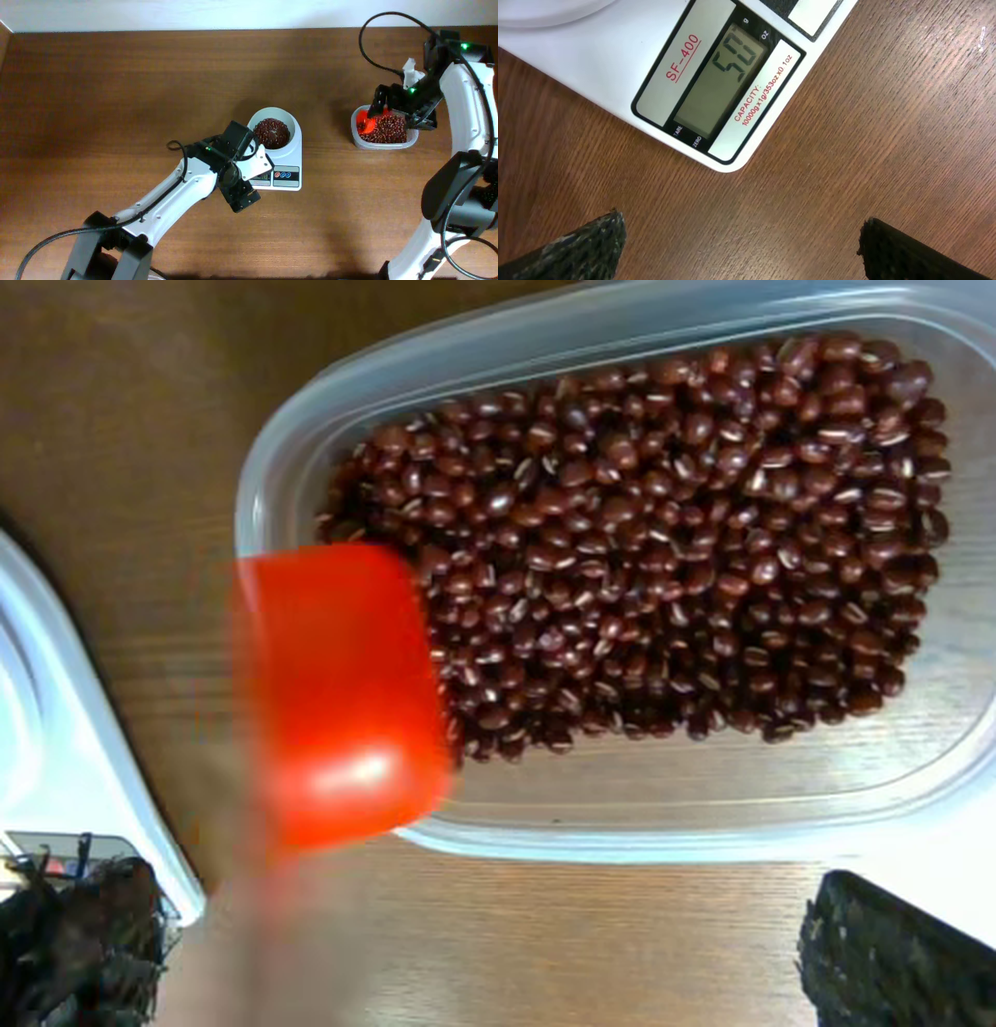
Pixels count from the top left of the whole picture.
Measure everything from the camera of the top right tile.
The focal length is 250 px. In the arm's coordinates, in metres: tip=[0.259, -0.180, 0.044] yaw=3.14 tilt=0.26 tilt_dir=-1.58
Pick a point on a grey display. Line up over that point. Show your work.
Grey display: at (720, 78)
Spot straight below the gripper: (746, 179)
Gap right in the picture ≈ -0.013 m
Gap up in the picture ≈ 0.057 m
Picture right, in the arm's axes = (cos(yaw), sin(yaw)) = (cos(3.14), sin(3.14)) = (-1.000, 0.002)
Picture up, in the arm's axes = (-sin(yaw), cos(yaw)) = (-0.002, -1.000)
Move = gap right × picture right + gap up × picture up = -0.013 × (-1.000, 0.002) + 0.057 × (-0.002, -1.000) = (0.013, -0.057) m
Goal = tip + move = (0.259, -0.180) + (0.013, -0.057) = (0.272, -0.237) m
Length of the move = √(0.013² + (-0.057)²) = 0.058 m
Lined up before the move (within 0.02 m)? 0.058 ≥ 0.02, so no
